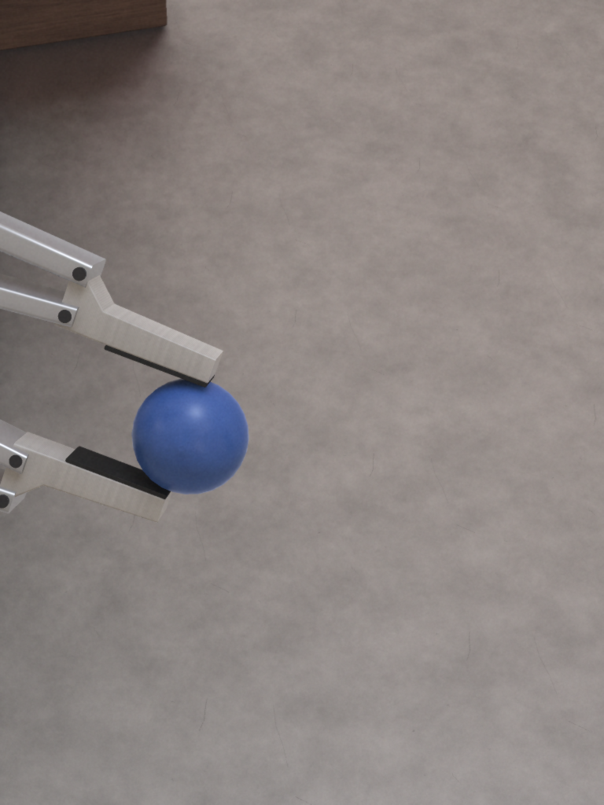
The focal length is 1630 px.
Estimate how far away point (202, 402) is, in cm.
54.0
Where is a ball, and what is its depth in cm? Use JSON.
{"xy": [189, 436], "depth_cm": 53.5}
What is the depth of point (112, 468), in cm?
55.7
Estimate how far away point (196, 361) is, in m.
0.540
